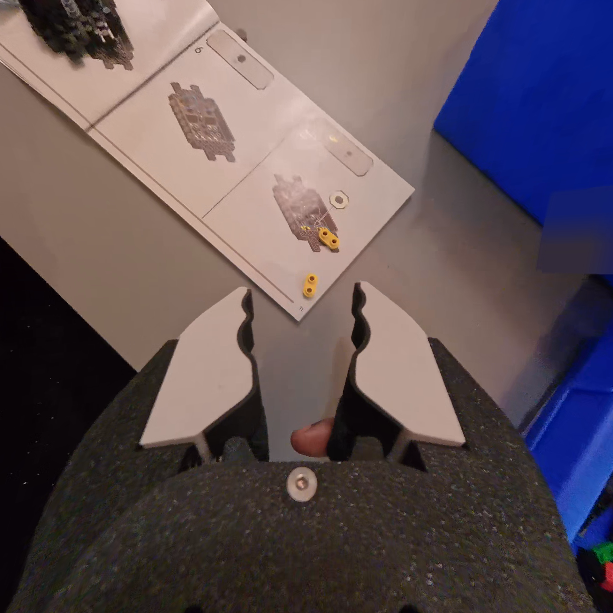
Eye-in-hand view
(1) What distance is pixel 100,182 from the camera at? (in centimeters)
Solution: roughly 17.2 centimeters
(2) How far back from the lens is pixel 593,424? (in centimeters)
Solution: roughly 13.0 centimeters
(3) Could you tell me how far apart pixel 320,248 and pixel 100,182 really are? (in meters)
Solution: roughly 0.153 meters
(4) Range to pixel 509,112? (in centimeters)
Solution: roughly 15.1 centimeters
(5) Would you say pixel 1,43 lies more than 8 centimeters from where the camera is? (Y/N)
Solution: Y
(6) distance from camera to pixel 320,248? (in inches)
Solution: roughly 7.0 inches
